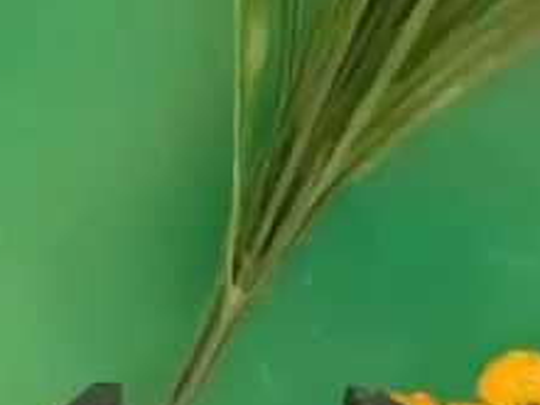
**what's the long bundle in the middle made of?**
It looks like plant material, a bunch of thin stems or stalks.

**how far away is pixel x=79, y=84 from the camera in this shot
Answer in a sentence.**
The depth of pixel x=79, y=84 is 7.2 inches.

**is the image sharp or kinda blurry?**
It's fairly soft and blurry, with little fine detail.

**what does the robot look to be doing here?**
It seems to be handling or approaching a bunch of plant stems on a green surface, maybe for flower arranging.

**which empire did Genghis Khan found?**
The Mongol Empire

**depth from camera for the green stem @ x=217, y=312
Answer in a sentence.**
The image puts the green stem @ x=217, y=312 at a depth of 7.3 inches.

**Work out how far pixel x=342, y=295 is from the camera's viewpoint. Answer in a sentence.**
The depth of pixel x=342, y=295 is 7.4 inches.

